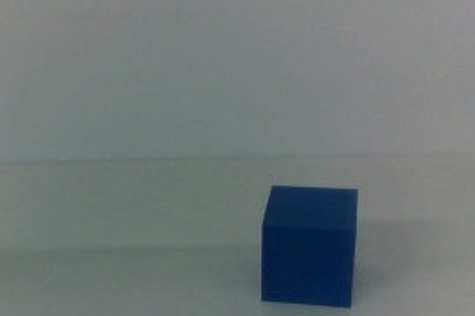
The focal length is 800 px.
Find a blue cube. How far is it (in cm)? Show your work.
Position in the image: (309, 214)
Edges: (304, 302), (312, 187)
Apparent span = √((312 − 304)² + (302 − 187)²) = 115 px
Real span ≈ 6.7 cm
Distance = focal length × real span ÷ apparent span = 800 × 6.7 ÷ 115 = 46.6 cm
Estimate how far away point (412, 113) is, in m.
0.622
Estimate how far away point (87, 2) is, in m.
0.600
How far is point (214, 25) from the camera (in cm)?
60.1
